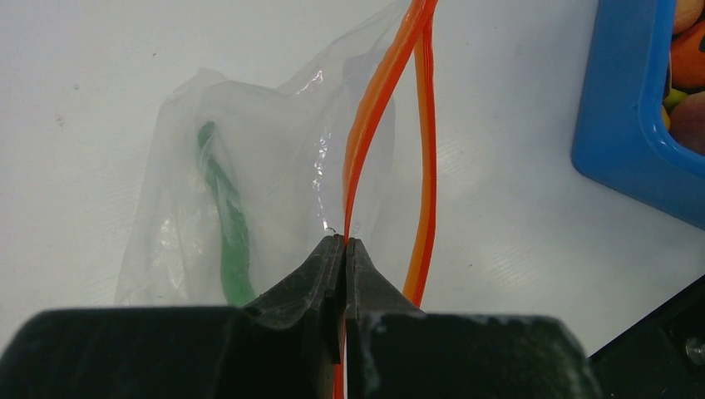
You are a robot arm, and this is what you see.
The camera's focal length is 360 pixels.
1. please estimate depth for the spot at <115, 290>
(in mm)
About 305 mm.
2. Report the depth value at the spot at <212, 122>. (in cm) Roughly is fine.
About 36 cm.
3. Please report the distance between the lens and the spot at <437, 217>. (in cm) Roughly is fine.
About 38 cm.
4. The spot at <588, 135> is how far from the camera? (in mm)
About 397 mm.
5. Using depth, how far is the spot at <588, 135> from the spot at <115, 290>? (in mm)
About 496 mm.
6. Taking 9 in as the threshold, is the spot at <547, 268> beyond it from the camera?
Yep.
